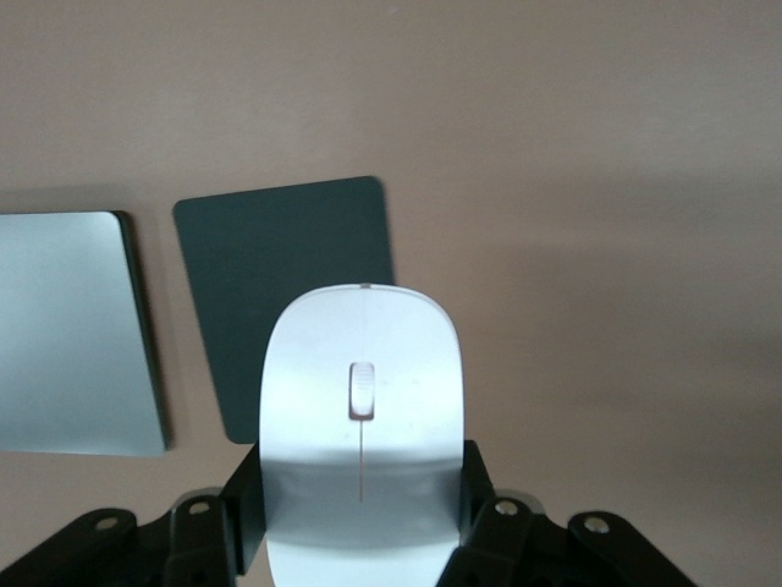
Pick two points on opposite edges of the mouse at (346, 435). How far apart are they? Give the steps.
Physical size ≈ 5.7 cm
Endpoints: (259, 435), (463, 435)
Apparent size = 463 - 259 = 204 px
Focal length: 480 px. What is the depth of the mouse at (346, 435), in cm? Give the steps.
Distance from the camera = focal length · physical size / apparent size = 480 · 5.7 / 204 = 13.4 cm
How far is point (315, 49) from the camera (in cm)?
31.1
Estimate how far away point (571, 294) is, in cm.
33.6
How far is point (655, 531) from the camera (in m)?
0.380
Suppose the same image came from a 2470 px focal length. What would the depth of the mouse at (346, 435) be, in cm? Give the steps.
Distance from the camera = focal length · physical size / apparent size = 2470 · 5.7 / 204 = 69.0 cm
